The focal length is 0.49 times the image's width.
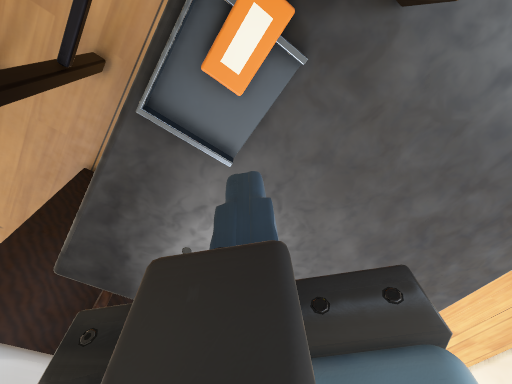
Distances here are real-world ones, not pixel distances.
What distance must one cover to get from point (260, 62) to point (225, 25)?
0.04 m

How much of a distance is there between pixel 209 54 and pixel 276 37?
0.07 meters

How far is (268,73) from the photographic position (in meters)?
0.27

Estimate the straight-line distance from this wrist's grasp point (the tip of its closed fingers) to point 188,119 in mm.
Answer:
177

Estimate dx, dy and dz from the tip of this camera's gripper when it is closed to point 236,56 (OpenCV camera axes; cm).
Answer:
(-1.4, -13.1, 9.2)

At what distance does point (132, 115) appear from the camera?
11.82 inches

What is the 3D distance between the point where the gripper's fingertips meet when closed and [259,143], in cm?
17.8

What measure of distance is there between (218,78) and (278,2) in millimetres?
84

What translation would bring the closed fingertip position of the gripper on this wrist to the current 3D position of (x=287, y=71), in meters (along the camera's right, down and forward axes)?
(0.038, -0.127, 0.116)

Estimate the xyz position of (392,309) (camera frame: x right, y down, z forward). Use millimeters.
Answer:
(32, 28, 61)

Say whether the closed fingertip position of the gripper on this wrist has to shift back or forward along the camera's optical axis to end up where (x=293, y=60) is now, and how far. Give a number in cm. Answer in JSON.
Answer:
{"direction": "forward", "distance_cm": 11.0}

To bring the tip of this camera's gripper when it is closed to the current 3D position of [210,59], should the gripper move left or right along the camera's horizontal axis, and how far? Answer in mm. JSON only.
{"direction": "left", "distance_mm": 39}

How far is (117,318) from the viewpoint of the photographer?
71 mm

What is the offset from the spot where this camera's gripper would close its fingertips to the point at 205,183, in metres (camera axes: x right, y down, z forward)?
(-0.064, -0.012, 0.195)

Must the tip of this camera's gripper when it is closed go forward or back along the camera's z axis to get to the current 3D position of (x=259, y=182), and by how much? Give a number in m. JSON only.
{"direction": "back", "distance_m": 0.020}

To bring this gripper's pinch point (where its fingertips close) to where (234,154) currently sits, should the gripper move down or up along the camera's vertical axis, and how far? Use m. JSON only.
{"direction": "up", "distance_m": 0.047}

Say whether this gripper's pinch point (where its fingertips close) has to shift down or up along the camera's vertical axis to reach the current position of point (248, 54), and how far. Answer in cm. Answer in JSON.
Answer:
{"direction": "up", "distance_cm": 13.2}

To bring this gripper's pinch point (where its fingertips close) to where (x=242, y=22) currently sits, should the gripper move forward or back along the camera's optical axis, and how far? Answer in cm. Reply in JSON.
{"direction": "forward", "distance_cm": 7.7}

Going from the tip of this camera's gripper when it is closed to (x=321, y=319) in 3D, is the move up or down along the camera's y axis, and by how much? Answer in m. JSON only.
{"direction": "down", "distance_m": 0.030}

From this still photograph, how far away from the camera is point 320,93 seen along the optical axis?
0.969ft
